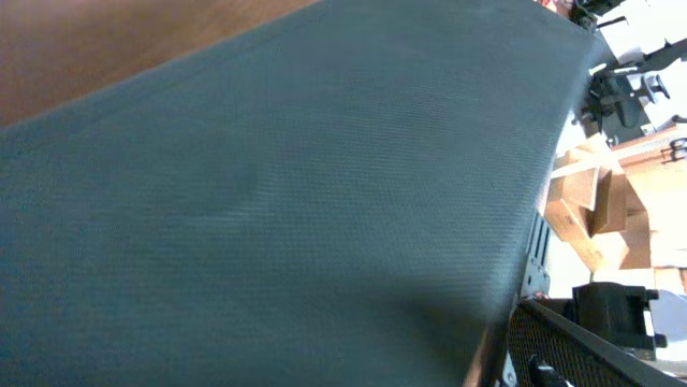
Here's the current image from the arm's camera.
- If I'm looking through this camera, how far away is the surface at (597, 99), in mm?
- ~3060 millimetres
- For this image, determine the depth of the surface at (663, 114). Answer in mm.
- ~2933 millimetres
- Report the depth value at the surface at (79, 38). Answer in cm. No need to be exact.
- ~26 centimetres
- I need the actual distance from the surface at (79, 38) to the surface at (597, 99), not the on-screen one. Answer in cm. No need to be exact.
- ~378 centimetres
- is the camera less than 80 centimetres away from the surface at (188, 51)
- yes
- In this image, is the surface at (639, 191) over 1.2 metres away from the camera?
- yes
